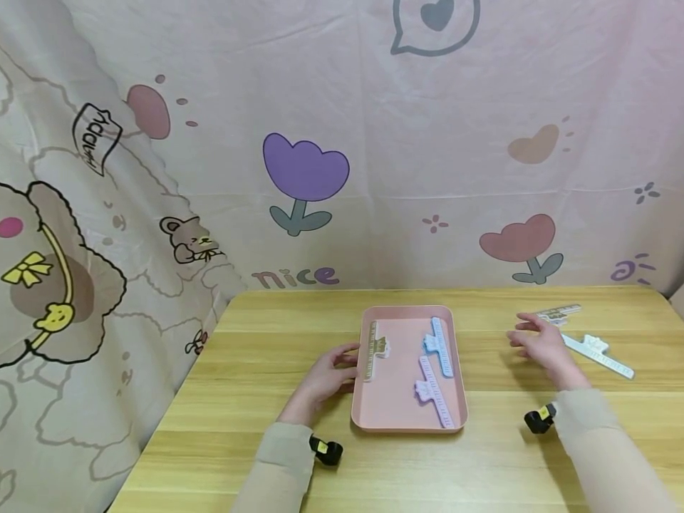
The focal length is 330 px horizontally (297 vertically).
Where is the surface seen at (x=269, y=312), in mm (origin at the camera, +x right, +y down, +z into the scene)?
(-162, 143, 789)

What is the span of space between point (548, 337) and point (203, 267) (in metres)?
0.69

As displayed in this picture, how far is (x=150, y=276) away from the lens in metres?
0.61

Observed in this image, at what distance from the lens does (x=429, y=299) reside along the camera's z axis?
0.73 meters

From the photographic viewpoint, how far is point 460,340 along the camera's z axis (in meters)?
0.65

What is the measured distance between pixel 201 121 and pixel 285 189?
16.2 cm

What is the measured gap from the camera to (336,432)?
21.56 inches

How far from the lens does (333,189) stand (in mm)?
591

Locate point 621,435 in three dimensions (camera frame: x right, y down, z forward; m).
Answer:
(0.344, 0.248, 0.367)

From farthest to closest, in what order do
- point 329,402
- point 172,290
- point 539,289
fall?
1. point 539,289
2. point 172,290
3. point 329,402

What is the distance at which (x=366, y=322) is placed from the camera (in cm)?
69.4

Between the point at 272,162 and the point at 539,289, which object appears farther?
the point at 539,289

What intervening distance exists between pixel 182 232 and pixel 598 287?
910mm

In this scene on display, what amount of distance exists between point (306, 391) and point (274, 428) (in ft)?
0.21

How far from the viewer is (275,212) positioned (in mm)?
651

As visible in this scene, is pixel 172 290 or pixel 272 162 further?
pixel 172 290

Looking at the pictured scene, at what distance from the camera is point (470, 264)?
27.12 inches

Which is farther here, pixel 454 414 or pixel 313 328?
pixel 313 328

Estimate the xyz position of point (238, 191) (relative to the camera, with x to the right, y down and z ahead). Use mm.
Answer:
(-182, -128, 618)

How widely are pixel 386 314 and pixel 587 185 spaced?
47.5 cm

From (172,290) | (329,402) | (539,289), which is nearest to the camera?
(329,402)

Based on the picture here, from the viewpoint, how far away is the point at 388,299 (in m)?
0.75

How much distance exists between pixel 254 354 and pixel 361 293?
0.883 ft
